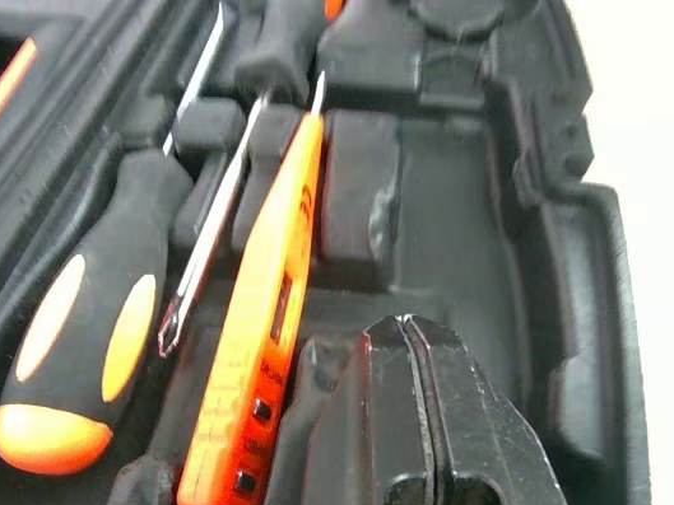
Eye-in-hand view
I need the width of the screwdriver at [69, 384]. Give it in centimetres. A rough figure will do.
2
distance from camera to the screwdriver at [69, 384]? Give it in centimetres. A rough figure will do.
10
